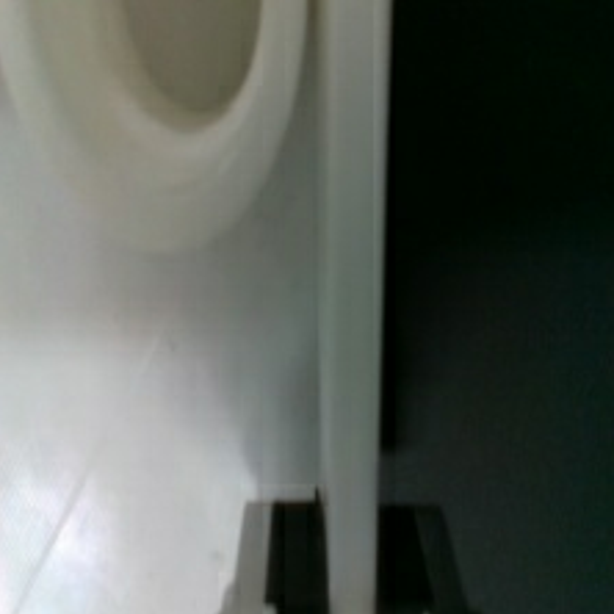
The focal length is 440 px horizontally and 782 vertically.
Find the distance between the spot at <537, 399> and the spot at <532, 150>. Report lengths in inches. I get 1.3 inches.
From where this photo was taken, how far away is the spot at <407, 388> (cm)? It's 9.6 centimetres away.
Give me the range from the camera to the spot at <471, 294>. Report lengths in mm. I'd estimate 93 millimetres.
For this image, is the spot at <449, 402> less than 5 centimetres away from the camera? nope
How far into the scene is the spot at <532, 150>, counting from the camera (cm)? Its depth is about 8.7 centimetres.
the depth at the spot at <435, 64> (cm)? The depth is 8.4 centimetres.
